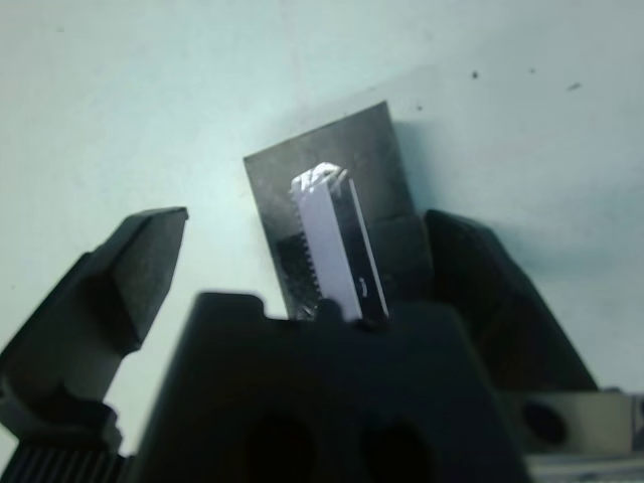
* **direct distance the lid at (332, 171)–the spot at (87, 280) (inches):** 3.0
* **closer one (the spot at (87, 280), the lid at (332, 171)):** spot at (87, 280)
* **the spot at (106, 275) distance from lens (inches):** 2.8
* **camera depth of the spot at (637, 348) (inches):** 3.8
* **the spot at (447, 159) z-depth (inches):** 4.3
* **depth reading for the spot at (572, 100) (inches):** 3.7
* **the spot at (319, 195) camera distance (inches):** 4.2
